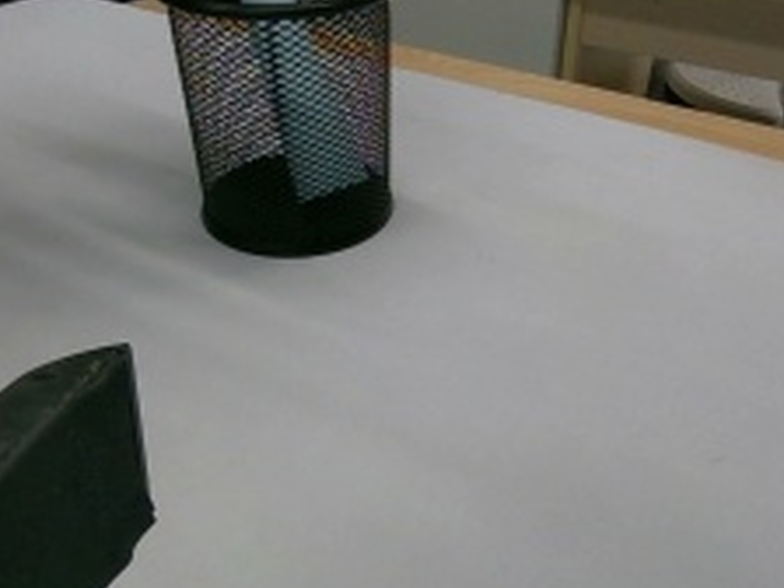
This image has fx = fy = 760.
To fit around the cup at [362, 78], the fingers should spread 8 cm.
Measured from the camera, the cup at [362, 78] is 28 cm away.
